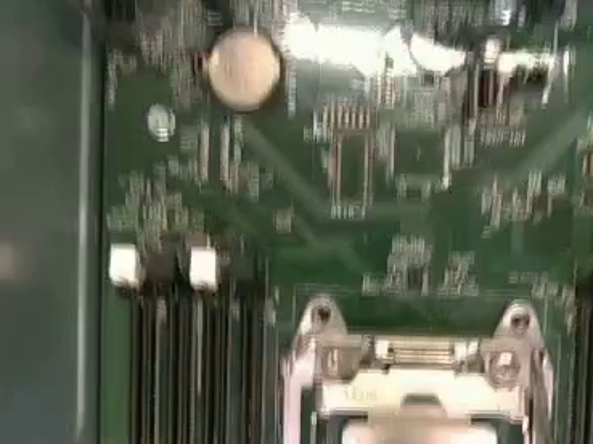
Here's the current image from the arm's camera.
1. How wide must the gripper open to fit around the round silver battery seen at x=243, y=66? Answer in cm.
2.0 cm
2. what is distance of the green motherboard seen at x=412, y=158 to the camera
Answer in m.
0.181 m
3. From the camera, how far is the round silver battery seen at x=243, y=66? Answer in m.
0.174 m
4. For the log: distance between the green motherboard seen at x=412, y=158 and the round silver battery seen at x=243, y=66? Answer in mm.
53 mm
